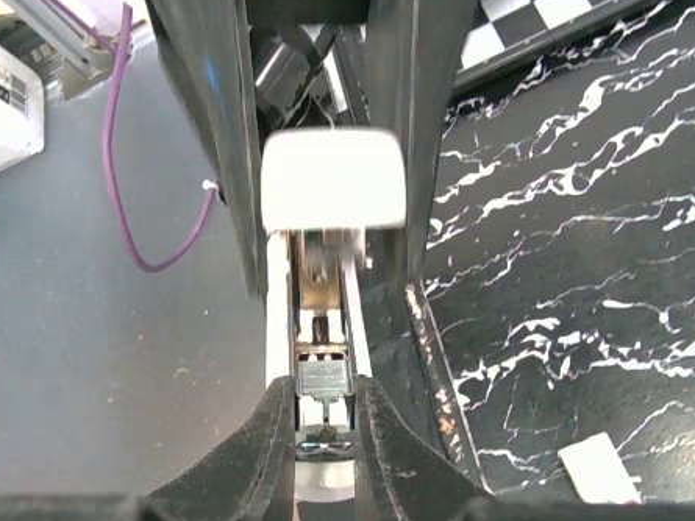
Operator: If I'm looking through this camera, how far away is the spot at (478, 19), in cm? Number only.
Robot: 55.3
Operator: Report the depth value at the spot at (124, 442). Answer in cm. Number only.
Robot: 53.4
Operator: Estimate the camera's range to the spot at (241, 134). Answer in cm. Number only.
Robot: 12.5
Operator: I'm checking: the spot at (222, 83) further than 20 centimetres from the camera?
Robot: no
